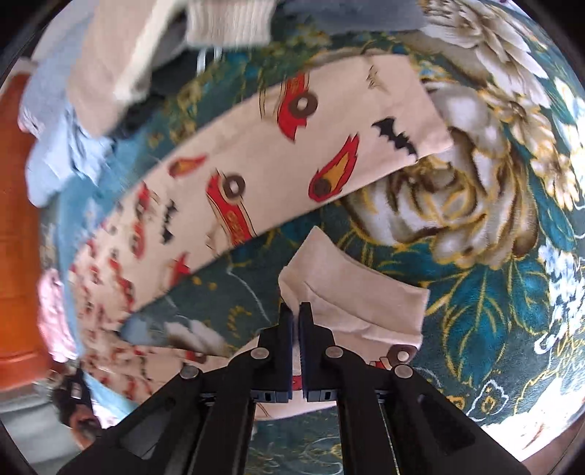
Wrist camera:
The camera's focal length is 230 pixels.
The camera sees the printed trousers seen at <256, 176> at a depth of 6.5 inches.
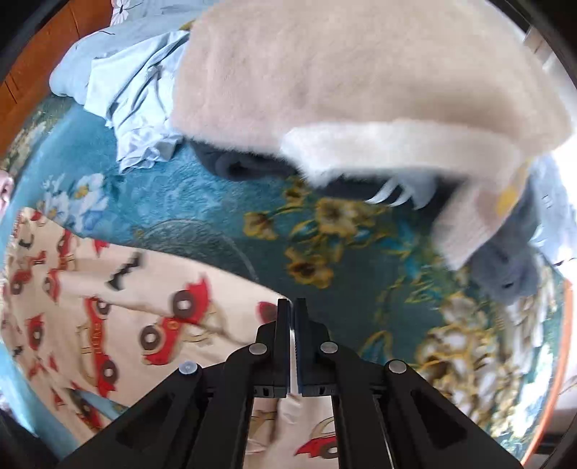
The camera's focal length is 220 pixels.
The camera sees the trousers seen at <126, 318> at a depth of 5.6 inches.
